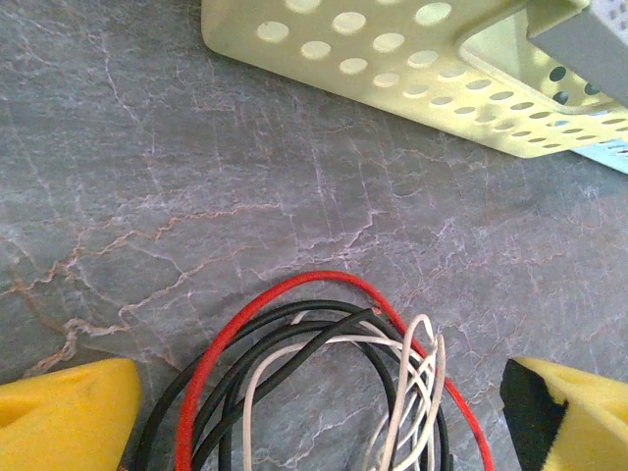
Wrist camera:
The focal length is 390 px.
[request] Checking: how far is the spot at 218,152 from my camera right now in m? Tell me briefly.
[reply] 0.121 metres, roughly.
[request] How far is the spot at 544,340 from where the picture was taken in m? Tell me briefly.
[reply] Looks like 0.211 metres.
[request] Which has more distance from the camera: the spot at 240,445 or the spot at 443,190? Answer in a sentence.
[reply] The spot at 443,190 is more distant.
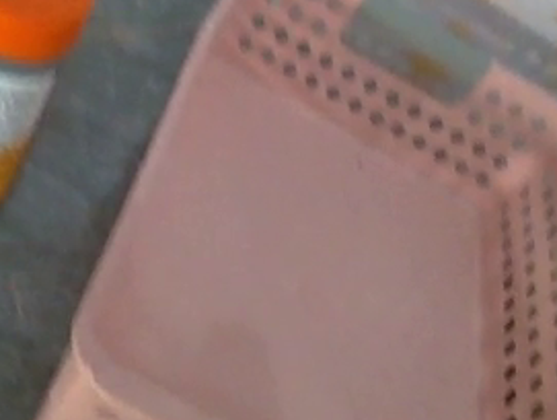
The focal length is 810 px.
[request] Checking: how far is the spot at 449,138 from my camera right now in m? Tell me briefly.
[reply] 0.481 metres, roughly.
[request] How far is the spot at 494,239 from where the picture was taken in m? Tell me briefly.
[reply] Looks like 0.478 metres.
[request] Which has more distance from the camera: the spot at 60,176 or the spot at 527,19? Answer in a sentence.
[reply] The spot at 527,19 is more distant.
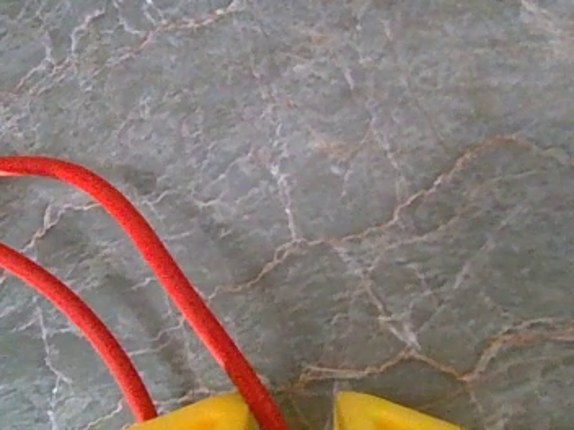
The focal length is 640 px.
[request] Checking: how far is the spot at 349,246 from my camera right now in m? Tell me briefly.
[reply] 0.094 metres, roughly.
[request] How far is the spot at 447,160 from where the picture was taken in m? Tell me briefly.
[reply] Looks like 0.090 metres.
[request] Which has more distance from the camera: the spot at 51,10 or the spot at 521,289? Answer in a sentence.
[reply] The spot at 51,10 is more distant.
